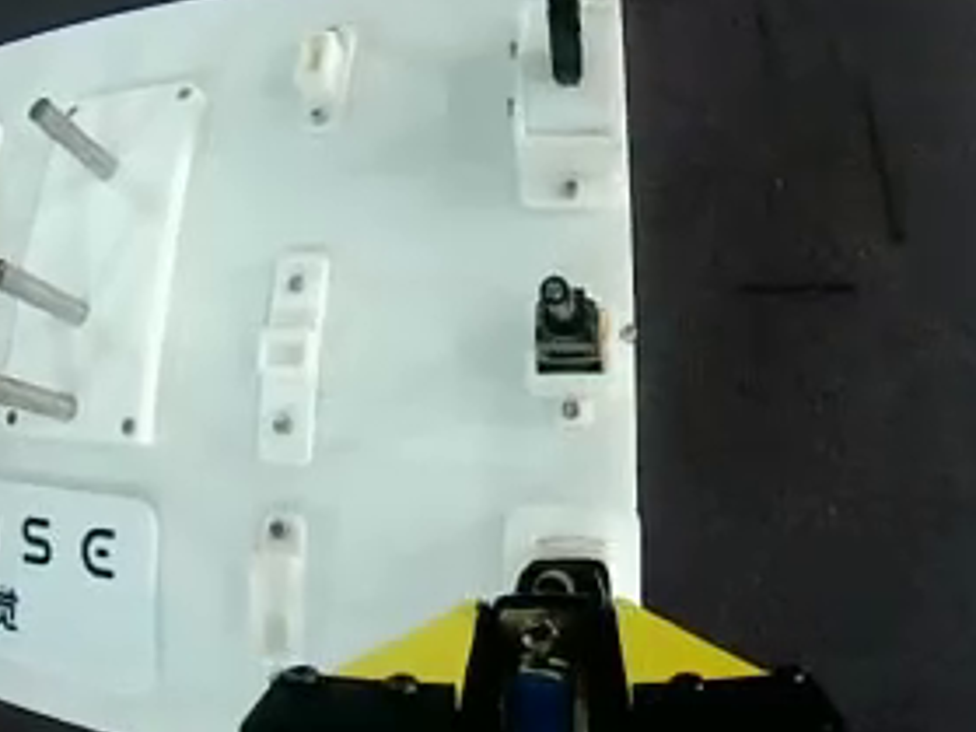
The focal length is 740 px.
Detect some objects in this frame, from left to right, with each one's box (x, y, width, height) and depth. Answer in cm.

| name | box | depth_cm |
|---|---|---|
| white plastic block | [259, 252, 70, 214] | 19.4 |
| white plastic block | [294, 28, 63, 102] | 20.6 |

